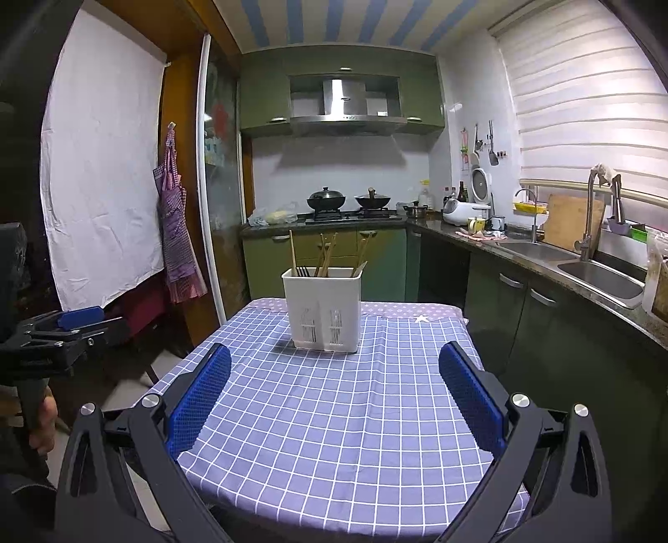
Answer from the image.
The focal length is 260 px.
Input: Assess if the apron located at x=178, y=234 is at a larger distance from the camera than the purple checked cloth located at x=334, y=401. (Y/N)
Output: Y
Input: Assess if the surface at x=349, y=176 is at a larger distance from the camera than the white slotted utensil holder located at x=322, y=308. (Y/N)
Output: Y
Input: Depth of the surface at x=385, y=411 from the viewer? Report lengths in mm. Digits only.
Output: 345
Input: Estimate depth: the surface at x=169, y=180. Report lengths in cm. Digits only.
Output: 118.0
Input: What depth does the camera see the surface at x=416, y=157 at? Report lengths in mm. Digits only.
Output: 2302
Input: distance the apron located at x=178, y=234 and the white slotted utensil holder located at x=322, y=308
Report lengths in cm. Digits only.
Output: 116.9
